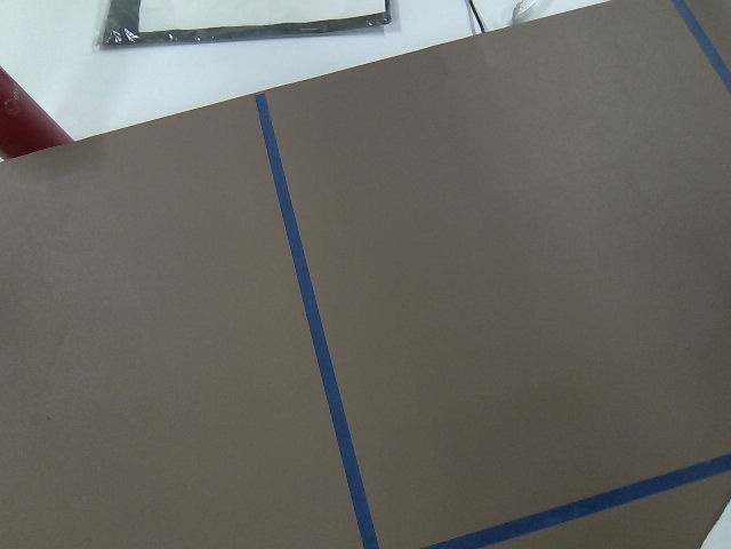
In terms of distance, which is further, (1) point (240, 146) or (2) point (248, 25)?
(2) point (248, 25)

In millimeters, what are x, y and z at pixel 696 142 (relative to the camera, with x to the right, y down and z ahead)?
(276, -113, 443)

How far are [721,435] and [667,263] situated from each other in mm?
128

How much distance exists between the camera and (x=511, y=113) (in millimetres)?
463

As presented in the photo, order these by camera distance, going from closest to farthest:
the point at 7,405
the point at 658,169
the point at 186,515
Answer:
the point at 186,515
the point at 7,405
the point at 658,169

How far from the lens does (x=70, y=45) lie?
0.657m

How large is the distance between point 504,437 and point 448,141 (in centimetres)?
24.6

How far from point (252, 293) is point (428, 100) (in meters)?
0.230

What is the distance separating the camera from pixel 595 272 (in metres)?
0.410

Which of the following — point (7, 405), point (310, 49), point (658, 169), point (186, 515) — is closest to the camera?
point (186, 515)

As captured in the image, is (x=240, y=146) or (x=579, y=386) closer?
(x=579, y=386)

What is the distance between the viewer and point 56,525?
0.372 m

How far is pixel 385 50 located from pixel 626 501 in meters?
0.514

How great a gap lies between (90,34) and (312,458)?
599mm

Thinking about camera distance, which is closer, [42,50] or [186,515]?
[186,515]

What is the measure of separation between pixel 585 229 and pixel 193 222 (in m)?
0.320

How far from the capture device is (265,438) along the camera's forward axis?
38.4 cm

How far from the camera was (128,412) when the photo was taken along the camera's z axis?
396 millimetres

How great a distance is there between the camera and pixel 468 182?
443 millimetres

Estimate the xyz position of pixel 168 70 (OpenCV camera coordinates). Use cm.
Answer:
(-23.6, -24.7, 63.3)

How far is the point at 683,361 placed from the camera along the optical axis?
38.3 cm

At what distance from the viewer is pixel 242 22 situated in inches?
25.56

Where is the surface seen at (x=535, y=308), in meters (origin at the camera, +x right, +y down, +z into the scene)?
(0.128, 0.023, 0.404)
